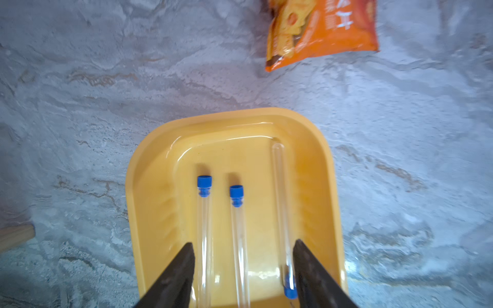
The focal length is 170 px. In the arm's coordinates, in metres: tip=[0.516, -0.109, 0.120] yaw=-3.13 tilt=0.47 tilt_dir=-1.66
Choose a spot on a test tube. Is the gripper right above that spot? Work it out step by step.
Test tube: pixel (235, 189)
Where the gripper would land: (240, 200)
Error right in the image ≈ -0.005 m
Error up in the image ≈ 0.011 m
Image right, in the arm's axes = (cos(yaw), sin(yaw)) = (cos(-3.13), sin(-3.13)) = (-1.000, -0.012)
Image up, in the arm's axes = (-sin(yaw), cos(yaw)) = (0.012, -1.000)
Move = error right × image right + error up × image up = -0.005 × (-1.000, -0.012) + 0.011 × (0.012, -1.000) = (0.005, -0.011) m
New position = tip + move = (0.516, -0.109) + (0.005, -0.011) = (0.521, -0.120) m
Distance to move = √(0.005² + (-0.011)²) = 0.012 m
Lined up (within 0.02 m)? 0.012 < 0.02, so yes
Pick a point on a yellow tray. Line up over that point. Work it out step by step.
Yellow tray: pixel (219, 145)
Where the gripper would land: (240, 200)
Error right in the image ≈ -0.022 m
Error up in the image ≈ 0.055 m
Image right, in the arm's axes = (cos(yaw), sin(yaw)) = (cos(-3.13), sin(-3.13)) = (-1.000, -0.012)
Image up, in the arm's axes = (-sin(yaw), cos(yaw)) = (0.012, -1.000)
Move = error right × image right + error up × image up = -0.022 × (-1.000, -0.012) + 0.055 × (0.012, -1.000) = (0.023, -0.055) m
New position = tip + move = (0.516, -0.109) + (0.023, -0.055) = (0.539, -0.164) m
Distance to move = √(0.023² + (-0.055)²) = 0.060 m
Already lined up (within 0.02 m)? 0.060 ≥ 0.02, so no
